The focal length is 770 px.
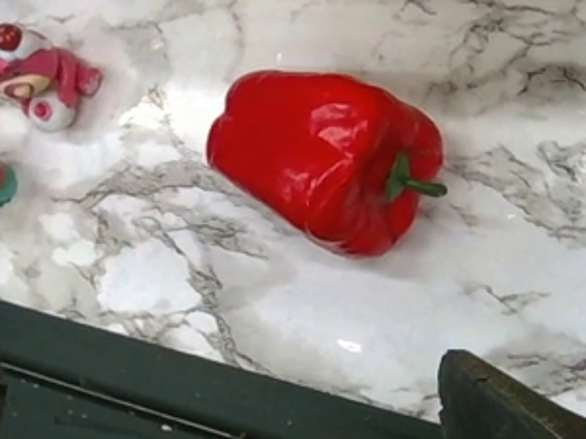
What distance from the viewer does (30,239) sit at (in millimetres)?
411

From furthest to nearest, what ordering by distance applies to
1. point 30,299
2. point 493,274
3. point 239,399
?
point 30,299
point 239,399
point 493,274

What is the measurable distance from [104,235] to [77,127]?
60 mm

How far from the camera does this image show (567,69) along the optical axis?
33.5cm

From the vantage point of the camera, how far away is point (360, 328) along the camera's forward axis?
1.157 feet

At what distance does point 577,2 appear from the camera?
1.104 ft

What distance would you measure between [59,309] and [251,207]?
12.1 cm

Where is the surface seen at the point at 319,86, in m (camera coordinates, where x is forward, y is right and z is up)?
(0.303, 0.010, 0.051)

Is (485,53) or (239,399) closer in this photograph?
(485,53)

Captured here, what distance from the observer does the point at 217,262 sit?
0.377 m

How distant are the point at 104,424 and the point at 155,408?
0.031 m

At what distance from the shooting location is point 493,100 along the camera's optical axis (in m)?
0.343

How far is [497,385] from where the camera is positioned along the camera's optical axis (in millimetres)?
119

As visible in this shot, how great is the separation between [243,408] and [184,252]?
0.083 m

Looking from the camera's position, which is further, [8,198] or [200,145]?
[8,198]

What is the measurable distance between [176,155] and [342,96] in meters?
0.121

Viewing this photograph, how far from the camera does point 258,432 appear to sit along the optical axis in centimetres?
36.6

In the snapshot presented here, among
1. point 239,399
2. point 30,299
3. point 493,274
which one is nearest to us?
point 493,274

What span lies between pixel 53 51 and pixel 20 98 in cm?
3.0

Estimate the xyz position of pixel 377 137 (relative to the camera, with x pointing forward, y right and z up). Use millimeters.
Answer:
(292, 31, 30)

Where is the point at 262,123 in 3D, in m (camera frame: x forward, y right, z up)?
(0.315, -0.013, 0.039)

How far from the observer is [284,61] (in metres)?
0.374

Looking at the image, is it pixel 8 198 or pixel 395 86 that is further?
pixel 8 198
